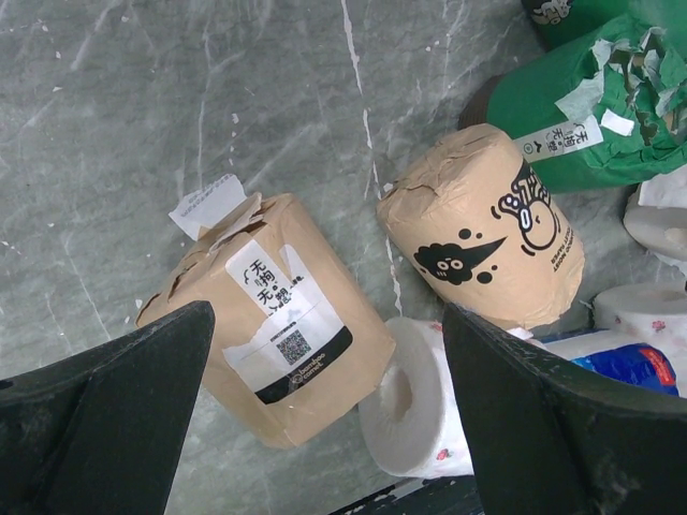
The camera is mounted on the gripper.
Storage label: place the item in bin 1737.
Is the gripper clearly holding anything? No, its black fingers are open and it isn't clearly gripping anything.
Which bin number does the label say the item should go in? The label says it should go in bin 1737.
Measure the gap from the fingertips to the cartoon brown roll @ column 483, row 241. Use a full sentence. Distance from the claw tips to the cartoon brown roll @ column 483, row 241 is estimated at 0.150 m.
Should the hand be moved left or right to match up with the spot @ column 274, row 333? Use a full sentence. Horizontally, the spot @ column 274, row 333 is offset from the gripper to the left.
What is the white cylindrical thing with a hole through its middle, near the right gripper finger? It is a roll of white tissue paper.
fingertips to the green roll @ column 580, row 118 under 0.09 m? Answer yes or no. No.
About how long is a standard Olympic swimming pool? 50 metres
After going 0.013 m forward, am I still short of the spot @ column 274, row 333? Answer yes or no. Yes.
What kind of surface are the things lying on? A grey, marble-look surface with pale veins
